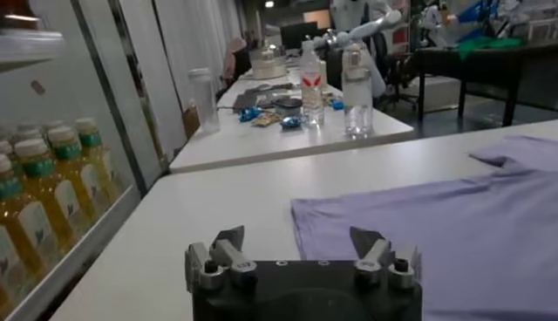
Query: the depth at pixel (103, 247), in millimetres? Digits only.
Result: 583
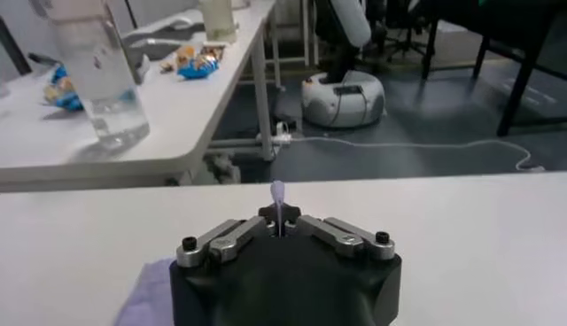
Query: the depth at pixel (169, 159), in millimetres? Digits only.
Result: 368
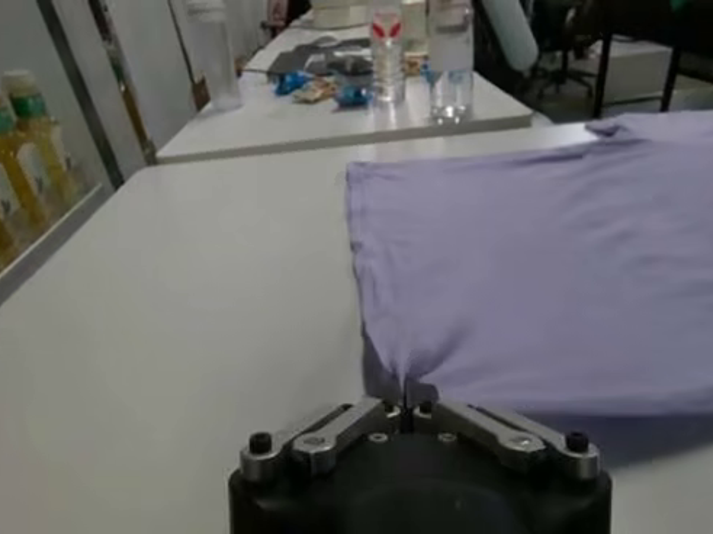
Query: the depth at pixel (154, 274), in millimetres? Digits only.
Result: 437
